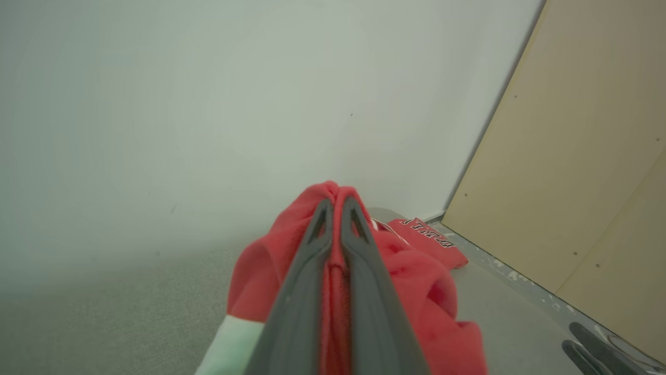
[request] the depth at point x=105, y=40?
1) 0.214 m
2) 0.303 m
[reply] 2
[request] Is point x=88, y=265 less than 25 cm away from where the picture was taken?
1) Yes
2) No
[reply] 2
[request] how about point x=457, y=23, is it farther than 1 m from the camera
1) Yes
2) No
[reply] 2
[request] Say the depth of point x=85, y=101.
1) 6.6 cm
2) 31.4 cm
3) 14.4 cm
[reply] 2
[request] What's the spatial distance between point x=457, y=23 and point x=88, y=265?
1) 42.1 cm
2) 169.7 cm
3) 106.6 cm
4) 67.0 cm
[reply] 3
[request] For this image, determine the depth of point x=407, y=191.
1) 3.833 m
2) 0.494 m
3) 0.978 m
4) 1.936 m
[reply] 3
